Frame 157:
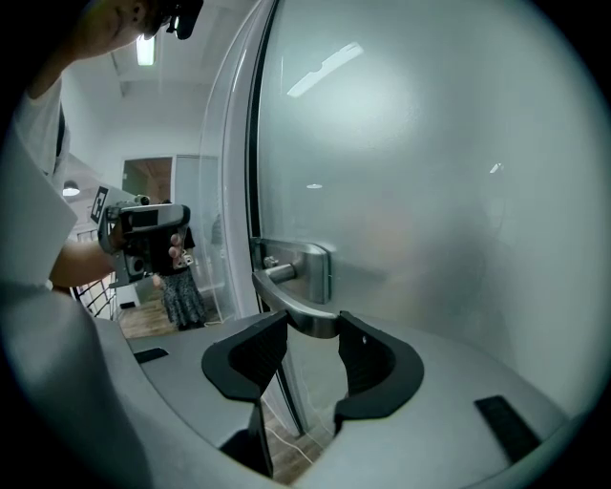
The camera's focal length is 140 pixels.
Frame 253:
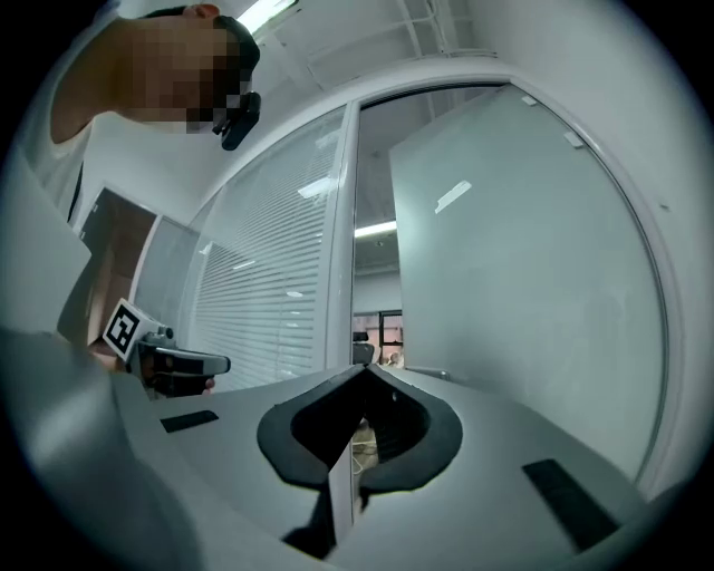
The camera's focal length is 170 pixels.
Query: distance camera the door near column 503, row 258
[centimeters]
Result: about 30.2 cm
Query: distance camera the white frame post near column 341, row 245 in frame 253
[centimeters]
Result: about 41.1 cm
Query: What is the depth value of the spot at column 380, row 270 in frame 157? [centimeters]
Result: about 12.9 cm
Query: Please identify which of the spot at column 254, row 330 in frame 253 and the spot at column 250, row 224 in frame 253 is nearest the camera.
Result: the spot at column 254, row 330 in frame 253
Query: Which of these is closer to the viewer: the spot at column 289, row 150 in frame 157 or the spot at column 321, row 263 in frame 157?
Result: the spot at column 321, row 263 in frame 157
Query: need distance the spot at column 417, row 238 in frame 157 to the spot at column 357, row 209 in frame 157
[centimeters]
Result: about 6.1 cm
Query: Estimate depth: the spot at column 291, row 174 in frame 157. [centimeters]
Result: about 19.7 cm
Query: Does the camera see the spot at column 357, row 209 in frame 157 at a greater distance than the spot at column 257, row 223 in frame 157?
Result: no
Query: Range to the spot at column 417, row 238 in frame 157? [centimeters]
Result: about 10.1 cm
